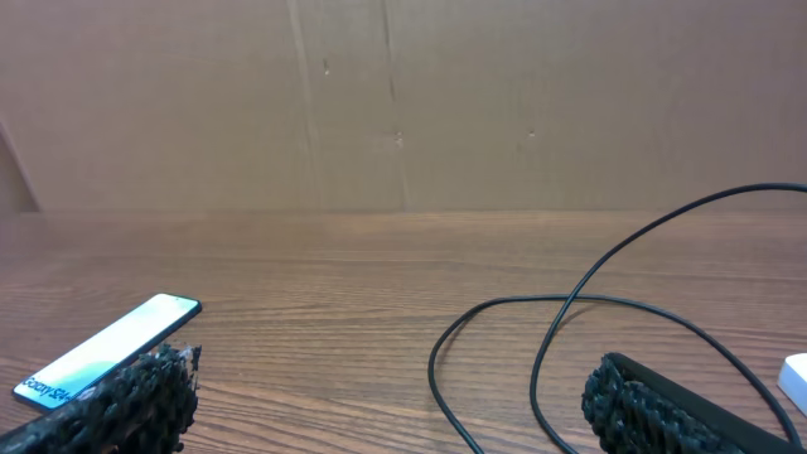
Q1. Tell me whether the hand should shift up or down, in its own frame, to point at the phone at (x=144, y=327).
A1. Down.

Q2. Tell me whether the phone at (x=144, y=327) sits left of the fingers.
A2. Yes.

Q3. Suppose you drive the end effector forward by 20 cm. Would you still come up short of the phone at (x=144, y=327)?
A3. Yes.

